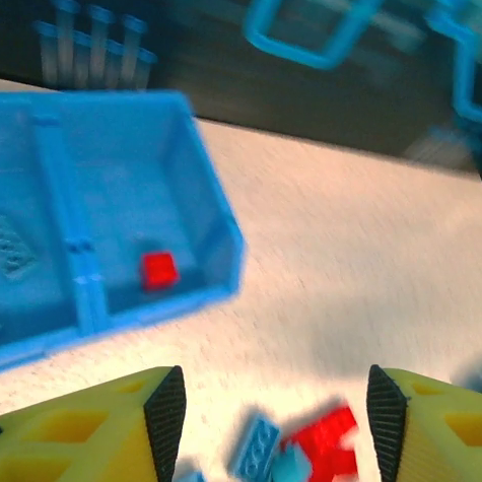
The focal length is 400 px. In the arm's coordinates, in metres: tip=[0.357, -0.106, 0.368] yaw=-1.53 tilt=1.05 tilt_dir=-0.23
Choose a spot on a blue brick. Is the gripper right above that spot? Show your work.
Blue brick: pixel (252, 461)
Where the gripper would land: (122, 443)
Offset right in the picture ≈ 0.130 m
Offset up in the picture ≈ -0.012 m
Picture right, in the arm's axes = (cos(yaw), sin(yaw)) = (cos(-1.53), sin(-1.53)) = (0.041, -0.999)
Picture up, in the arm's axes = (-sin(yaw), cos(yaw)) = (0.999, 0.041)
Move = offset right * picture right + offset up * picture up = 0.130 * (0.041, -0.999) + (-0.012) * (0.999, 0.041) = (-0.007, -0.130) m
Target = tip + move = (0.357, -0.106) + (-0.007, -0.130) = (0.350, -0.236) m
Distance to move = sqrt((-0.007)^2 + (-0.130)^2) = 0.130 m
Lined up (within 0.02 m)? 0.130 >= 0.02, so no
